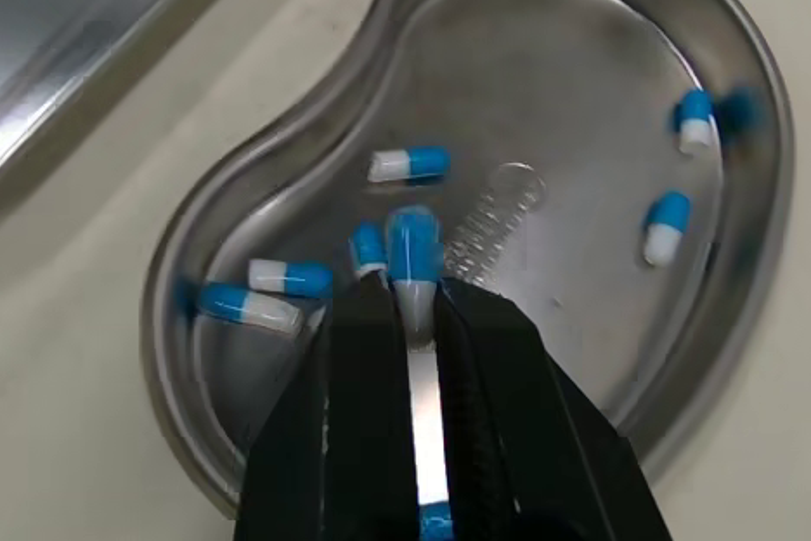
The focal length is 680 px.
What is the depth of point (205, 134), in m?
0.178
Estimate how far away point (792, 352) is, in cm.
17.2
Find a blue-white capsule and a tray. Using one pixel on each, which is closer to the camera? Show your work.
Blue-white capsule: pixel (224, 302), depth ≈ 15.3 cm
Tray: pixel (536, 39), depth ≈ 19.3 cm
Comparison: 15.3 < 19.3
Closer to the camera: blue-white capsule
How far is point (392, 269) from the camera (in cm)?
11.7
